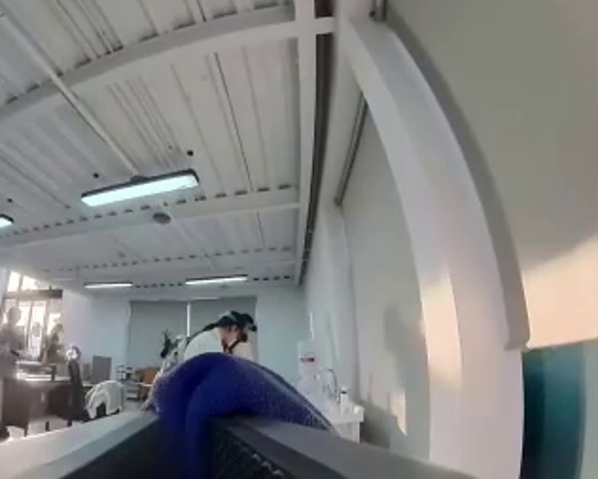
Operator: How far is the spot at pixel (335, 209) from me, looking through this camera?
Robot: The camera is 2.86 m from the spot at pixel (335, 209).
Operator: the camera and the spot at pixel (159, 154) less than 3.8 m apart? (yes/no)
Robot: yes
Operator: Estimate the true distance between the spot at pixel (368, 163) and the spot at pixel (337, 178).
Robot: Best guess: 0.64 m.
